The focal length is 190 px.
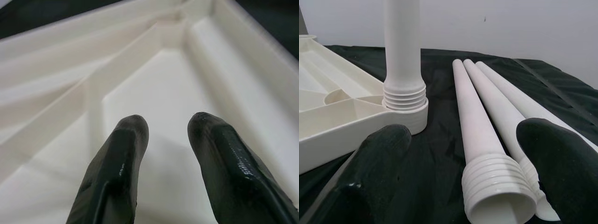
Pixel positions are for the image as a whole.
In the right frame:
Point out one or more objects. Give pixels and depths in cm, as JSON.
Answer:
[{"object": "upright white leg", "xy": [403, 51], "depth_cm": 16.1}, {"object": "black cloth-covered desk", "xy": [438, 139], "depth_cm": 19.9}, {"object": "upturned white plastic tabletop", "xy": [341, 116], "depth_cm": 20.9}]

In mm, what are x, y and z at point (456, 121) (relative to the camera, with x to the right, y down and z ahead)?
(11, 15, 234)

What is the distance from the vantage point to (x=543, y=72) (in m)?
0.455

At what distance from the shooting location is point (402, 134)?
3.50 inches

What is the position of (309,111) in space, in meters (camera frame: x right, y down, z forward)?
(-0.143, 0.002, 0.192)

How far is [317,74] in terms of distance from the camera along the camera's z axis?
31.4 cm

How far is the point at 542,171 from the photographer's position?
7.8 centimetres

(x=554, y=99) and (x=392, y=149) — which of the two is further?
(x=554, y=99)

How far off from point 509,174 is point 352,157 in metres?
0.080

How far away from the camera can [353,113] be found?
0.708 ft

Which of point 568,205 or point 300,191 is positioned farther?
point 300,191

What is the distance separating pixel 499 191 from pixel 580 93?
0.346m

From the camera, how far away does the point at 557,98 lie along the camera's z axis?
0.331 metres

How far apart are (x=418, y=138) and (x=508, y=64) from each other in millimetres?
376

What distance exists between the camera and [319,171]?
0.150 m

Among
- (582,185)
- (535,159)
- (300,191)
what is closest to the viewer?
(582,185)

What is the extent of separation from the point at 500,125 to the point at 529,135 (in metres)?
0.099

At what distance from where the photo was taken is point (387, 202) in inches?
2.76
